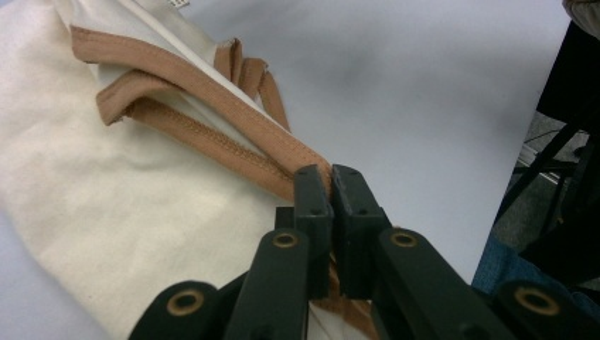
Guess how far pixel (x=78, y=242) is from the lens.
About 4.3 inches

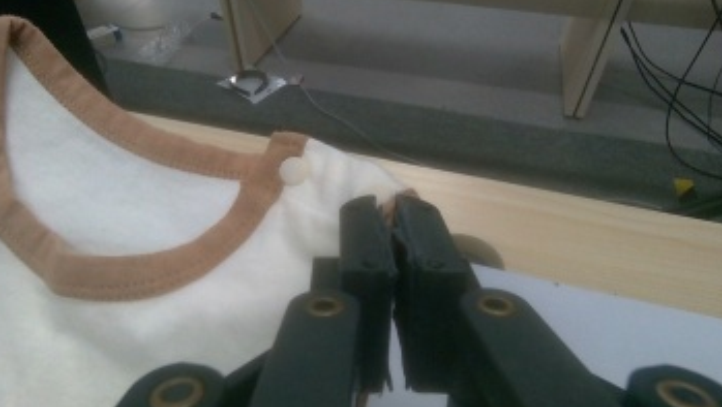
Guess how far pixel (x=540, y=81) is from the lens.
About 65.3 inches

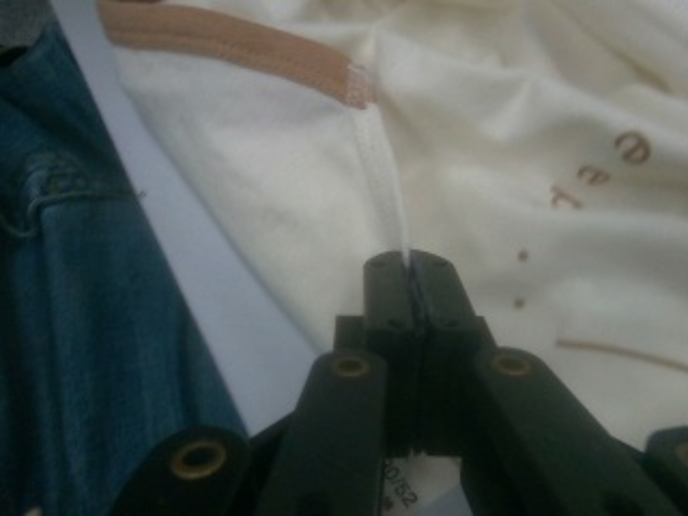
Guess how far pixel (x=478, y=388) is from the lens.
About 2.7 inches

